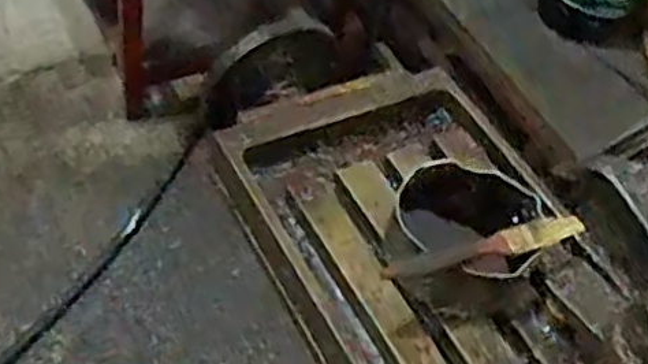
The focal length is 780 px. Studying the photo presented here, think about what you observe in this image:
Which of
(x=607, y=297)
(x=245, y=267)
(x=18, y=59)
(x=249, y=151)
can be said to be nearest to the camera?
(x=607, y=297)

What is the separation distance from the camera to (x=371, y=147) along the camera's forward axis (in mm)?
719

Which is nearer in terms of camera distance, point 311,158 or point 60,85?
point 311,158

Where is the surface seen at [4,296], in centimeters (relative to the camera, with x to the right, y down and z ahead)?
(-64.9, 23.2, 157.2)

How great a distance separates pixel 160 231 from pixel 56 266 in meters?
0.24

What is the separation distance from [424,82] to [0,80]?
1.40 m

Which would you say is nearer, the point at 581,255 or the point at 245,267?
the point at 581,255

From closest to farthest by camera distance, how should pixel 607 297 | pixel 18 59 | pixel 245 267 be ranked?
pixel 607 297 → pixel 245 267 → pixel 18 59

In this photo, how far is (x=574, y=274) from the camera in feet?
1.90

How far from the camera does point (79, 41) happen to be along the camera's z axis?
6.303ft

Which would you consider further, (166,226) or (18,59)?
(18,59)

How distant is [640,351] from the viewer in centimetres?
49.3

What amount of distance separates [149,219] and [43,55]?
1.901ft

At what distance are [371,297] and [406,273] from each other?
0.04 metres

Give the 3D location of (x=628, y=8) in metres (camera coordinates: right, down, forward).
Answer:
(0.577, -0.328, 1.478)

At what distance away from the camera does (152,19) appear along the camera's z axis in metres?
2.31

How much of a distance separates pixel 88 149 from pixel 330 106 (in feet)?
3.93

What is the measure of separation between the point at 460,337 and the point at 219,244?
3.574ft

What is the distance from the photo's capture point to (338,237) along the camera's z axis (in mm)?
581

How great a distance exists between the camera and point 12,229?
5.414 feet

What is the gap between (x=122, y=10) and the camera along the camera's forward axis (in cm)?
183.8

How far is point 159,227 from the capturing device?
1605 millimetres

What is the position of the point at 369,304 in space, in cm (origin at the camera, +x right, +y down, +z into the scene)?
(3.2, 8.7, 55.5)
